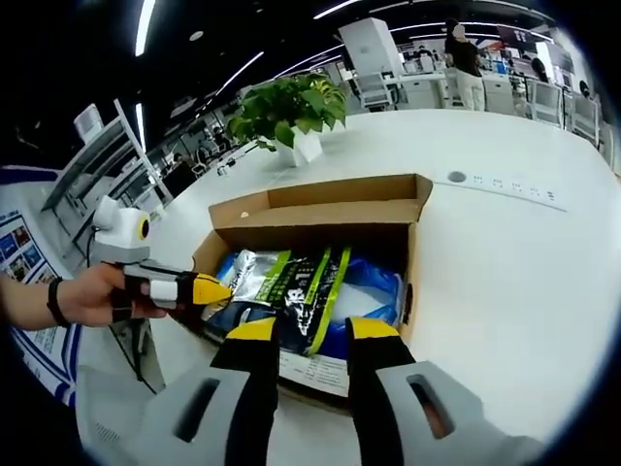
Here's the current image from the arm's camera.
From where the camera is, is the spot at <162, 367> the more distant one compared to the spot at <135, 229>? Answer yes or no.
Answer:
yes
From where the camera is, is the spot at <447, 331> the more distant one compared to the spot at <220, 117>? Answer yes or no.
Answer:
no
From where the camera is, is the spot at <329, 53> the more distant one compared to the spot at <220, 131>? Answer yes or no.
Answer:
no
Report the depth value at the spot at <259, 207>. (Unit: cm)
Answer:
40.6 cm
Between the spot at <259, 207> and the spot at <447, 331>, what's the distance, in cm?
Answer:
38.0 cm
How much distance lies between the spot at <135, 229> and the spot at <162, 367>, point to point, in cm?
Answer:
26.4 cm
